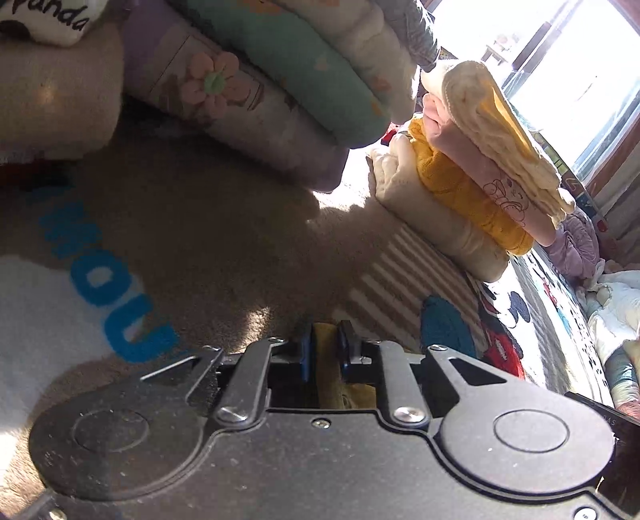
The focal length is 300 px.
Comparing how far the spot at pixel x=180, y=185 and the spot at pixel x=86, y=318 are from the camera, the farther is the spot at pixel x=180, y=185.
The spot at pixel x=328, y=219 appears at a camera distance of 247 millimetres.
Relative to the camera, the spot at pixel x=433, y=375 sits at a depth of 82 millimetres.
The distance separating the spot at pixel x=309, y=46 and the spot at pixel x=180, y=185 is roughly 126 millimetres.
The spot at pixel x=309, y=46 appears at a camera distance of 163 millimetres.
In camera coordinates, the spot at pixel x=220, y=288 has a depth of 146 millimetres.
